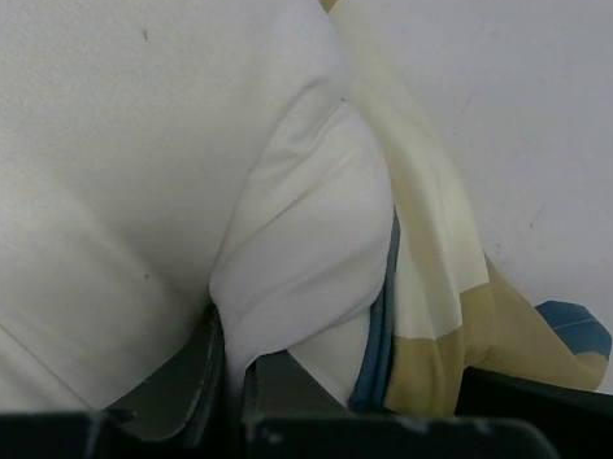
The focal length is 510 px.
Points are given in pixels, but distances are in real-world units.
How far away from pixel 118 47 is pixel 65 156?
3.0 cm

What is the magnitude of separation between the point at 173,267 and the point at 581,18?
0.411 metres

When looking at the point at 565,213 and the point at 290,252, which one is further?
the point at 565,213

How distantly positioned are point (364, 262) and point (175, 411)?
69 millimetres

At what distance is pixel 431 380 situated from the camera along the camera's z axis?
0.165m

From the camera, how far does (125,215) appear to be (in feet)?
0.416

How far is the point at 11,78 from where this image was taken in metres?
0.122

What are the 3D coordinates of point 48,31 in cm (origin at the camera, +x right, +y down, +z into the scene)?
(-6.4, -4.9, 12.4)

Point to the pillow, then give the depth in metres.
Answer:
(46, 135), 0.123 metres

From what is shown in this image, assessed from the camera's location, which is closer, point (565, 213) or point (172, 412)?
point (172, 412)

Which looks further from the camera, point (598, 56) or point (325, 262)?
point (598, 56)

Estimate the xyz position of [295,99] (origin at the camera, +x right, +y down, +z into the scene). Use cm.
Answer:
(-0.3, -3.2, 12.9)

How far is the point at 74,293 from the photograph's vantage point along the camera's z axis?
0.125 metres

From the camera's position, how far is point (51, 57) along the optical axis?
0.123 m

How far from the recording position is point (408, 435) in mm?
33

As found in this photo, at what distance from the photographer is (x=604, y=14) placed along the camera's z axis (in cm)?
42.3

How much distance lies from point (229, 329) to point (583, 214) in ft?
1.196

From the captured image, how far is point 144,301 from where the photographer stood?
0.429 ft
